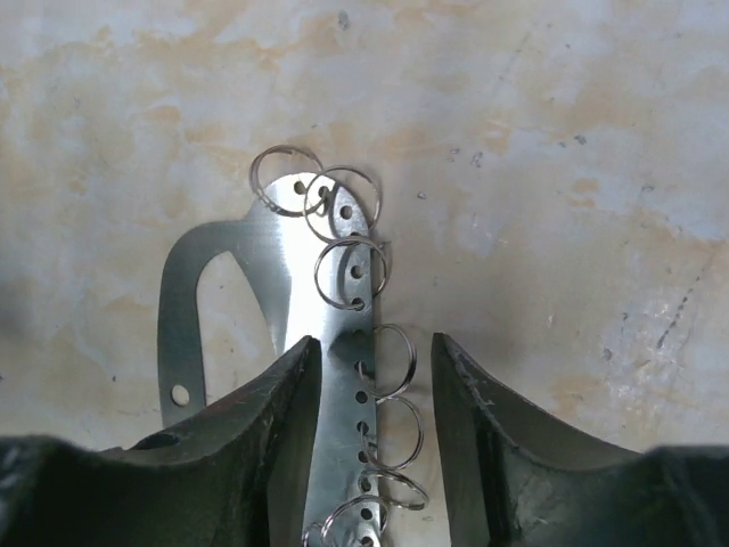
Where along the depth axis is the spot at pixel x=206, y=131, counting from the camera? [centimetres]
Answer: 16.7 centimetres.
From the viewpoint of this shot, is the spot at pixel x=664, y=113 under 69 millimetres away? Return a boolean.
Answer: False
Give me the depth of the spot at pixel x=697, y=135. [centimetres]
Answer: 12.3 centimetres.
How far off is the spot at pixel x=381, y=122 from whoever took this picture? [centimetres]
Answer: 14.8 centimetres.
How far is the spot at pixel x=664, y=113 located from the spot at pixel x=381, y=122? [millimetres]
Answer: 78 millimetres.
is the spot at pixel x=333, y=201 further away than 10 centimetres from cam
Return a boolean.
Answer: True
